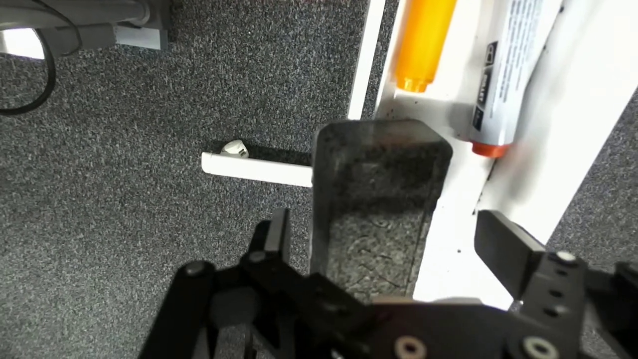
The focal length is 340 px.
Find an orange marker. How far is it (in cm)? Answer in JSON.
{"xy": [419, 76], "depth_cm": 13.9}
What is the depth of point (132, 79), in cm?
92.6
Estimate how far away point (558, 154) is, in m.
0.145
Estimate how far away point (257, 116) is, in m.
0.969
